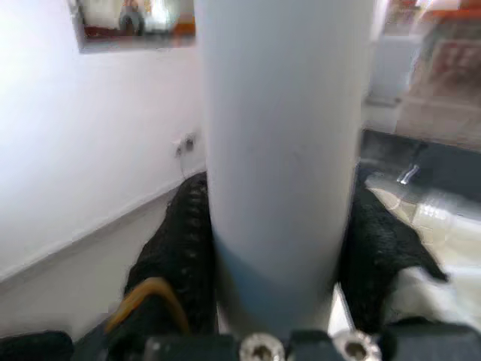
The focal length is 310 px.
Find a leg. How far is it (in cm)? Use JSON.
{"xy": [279, 135], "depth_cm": 5.5}
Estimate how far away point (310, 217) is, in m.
0.059
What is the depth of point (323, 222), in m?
0.061
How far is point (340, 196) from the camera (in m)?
0.061
